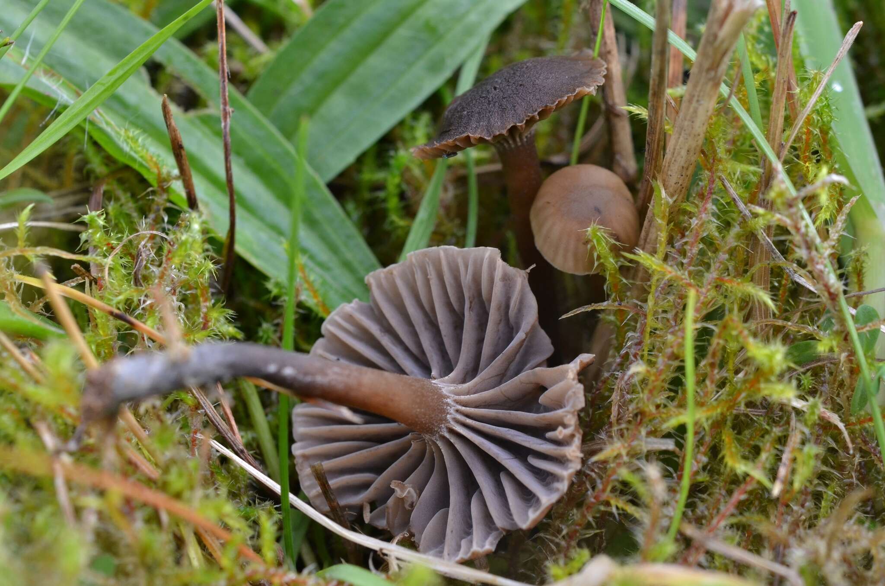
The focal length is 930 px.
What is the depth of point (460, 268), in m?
0.09
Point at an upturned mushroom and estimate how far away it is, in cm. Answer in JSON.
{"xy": [412, 403], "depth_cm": 8.7}
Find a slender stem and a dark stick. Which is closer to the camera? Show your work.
Slender stem: at (291, 344), depth: about 7.6 cm
Dark stick: at (179, 154), depth: about 9.9 cm
Comparison: 7.6 < 9.9
Answer: slender stem
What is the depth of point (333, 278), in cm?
11.0
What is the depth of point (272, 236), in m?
0.11
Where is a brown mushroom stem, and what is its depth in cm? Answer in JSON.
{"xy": [273, 369], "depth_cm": 7.6}
